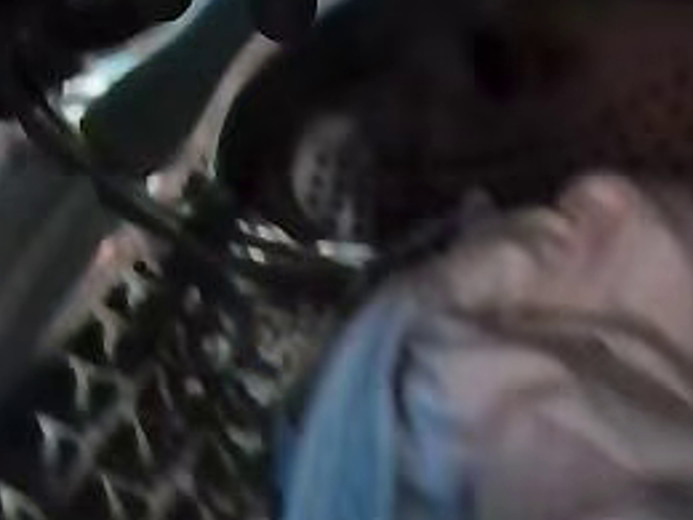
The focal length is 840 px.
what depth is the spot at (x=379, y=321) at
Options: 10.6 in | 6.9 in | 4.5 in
10.6 in
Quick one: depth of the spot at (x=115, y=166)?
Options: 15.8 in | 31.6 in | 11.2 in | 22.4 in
15.8 in
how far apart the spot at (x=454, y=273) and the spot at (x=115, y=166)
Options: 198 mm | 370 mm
198 mm
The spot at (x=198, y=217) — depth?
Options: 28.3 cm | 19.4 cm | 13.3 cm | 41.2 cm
41.2 cm
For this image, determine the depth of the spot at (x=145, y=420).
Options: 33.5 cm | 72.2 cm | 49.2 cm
33.5 cm
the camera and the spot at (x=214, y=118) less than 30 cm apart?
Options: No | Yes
No
